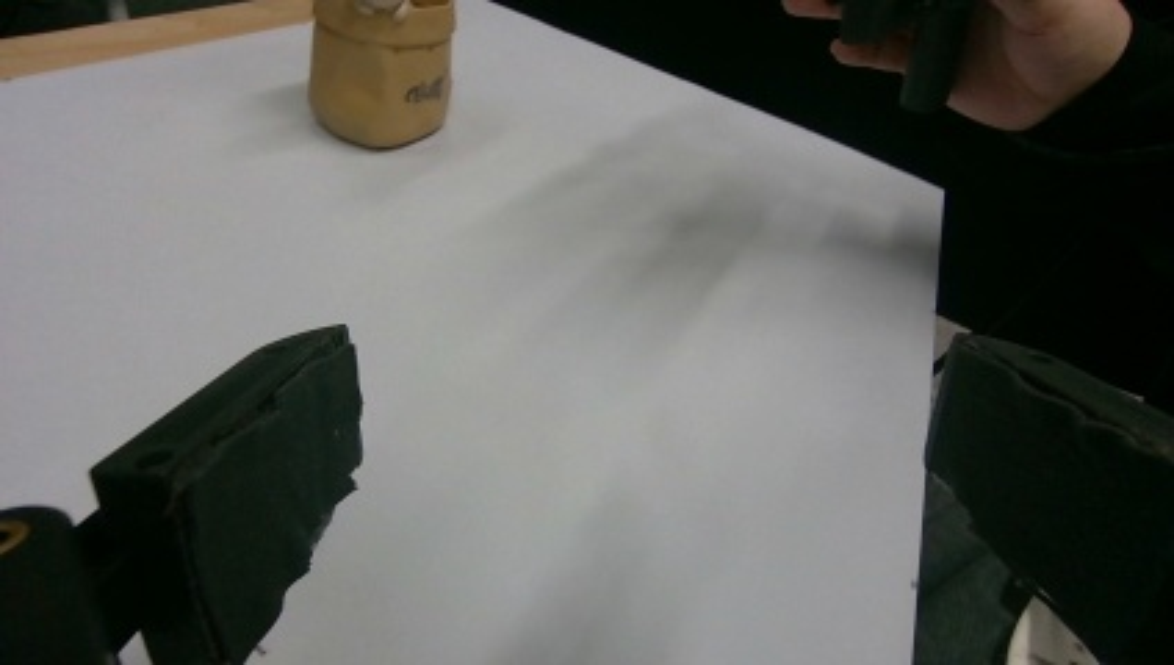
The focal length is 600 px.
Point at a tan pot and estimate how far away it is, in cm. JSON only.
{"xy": [380, 62], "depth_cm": 31.9}
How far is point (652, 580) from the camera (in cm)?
19.5
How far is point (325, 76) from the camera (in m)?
0.331
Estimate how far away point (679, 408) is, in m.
0.255
